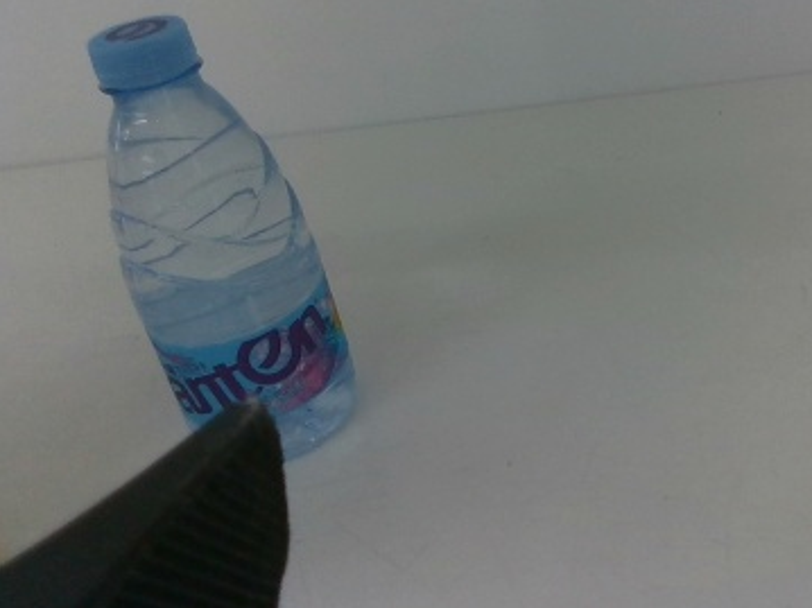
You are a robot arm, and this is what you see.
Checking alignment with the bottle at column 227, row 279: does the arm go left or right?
The answer is left.
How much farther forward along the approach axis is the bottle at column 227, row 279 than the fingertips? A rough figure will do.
Estimated 21 cm.
